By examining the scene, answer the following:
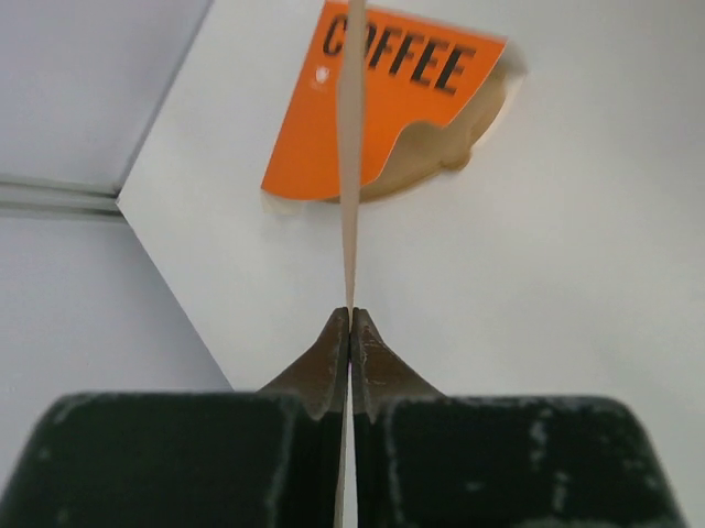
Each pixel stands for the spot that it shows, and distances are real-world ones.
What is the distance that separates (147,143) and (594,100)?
0.422 meters

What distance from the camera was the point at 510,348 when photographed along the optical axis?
0.861ft

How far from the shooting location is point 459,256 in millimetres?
278

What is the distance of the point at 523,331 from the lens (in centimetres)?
25.8

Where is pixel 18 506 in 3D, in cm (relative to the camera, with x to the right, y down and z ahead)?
(-2.3, 1.7, 3.0)

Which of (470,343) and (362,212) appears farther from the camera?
(362,212)

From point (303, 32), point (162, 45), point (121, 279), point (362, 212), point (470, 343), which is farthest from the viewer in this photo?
point (121, 279)

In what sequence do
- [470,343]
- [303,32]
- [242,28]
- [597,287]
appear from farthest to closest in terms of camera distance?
1. [242,28]
2. [303,32]
3. [470,343]
4. [597,287]

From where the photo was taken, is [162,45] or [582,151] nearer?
[582,151]

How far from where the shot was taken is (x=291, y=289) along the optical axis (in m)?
0.354

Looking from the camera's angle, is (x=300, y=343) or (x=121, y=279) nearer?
(x=300, y=343)

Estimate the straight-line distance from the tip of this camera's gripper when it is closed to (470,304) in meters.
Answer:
0.146

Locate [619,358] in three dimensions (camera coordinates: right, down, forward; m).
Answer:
(0.143, 0.049, 0.232)

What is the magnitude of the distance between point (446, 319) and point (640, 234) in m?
0.119

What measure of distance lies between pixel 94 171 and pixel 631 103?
50.8 cm

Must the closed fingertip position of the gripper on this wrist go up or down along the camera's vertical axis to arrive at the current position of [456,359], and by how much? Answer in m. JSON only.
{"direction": "down", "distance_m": 0.042}

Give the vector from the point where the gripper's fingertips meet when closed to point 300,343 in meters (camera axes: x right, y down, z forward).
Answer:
(-0.044, 0.045, 0.201)

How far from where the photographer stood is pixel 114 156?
0.482 metres

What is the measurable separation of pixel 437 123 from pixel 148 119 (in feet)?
1.233

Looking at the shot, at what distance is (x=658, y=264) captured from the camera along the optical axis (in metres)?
0.222

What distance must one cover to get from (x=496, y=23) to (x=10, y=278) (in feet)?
1.449

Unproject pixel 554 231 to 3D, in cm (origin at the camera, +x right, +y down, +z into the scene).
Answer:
(11.5, -2.1, 24.7)

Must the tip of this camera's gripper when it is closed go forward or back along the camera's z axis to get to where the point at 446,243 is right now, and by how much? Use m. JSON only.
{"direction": "forward", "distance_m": 0.133}

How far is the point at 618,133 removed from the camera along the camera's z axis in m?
0.229

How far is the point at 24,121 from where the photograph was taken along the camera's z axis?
39.8 centimetres

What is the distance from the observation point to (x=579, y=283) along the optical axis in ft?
0.791

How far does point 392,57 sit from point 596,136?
0.121m
